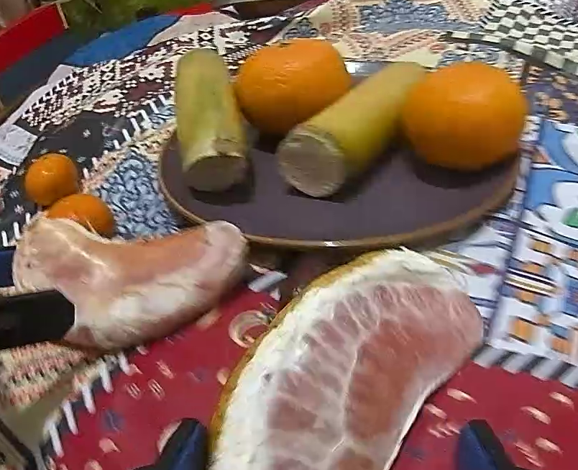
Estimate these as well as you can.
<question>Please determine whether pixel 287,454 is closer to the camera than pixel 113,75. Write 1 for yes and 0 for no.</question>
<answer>1</answer>
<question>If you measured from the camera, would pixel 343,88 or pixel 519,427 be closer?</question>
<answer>pixel 519,427</answer>
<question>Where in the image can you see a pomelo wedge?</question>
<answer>337,418</answer>
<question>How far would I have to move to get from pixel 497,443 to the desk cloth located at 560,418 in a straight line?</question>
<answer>around 1.6 in</answer>
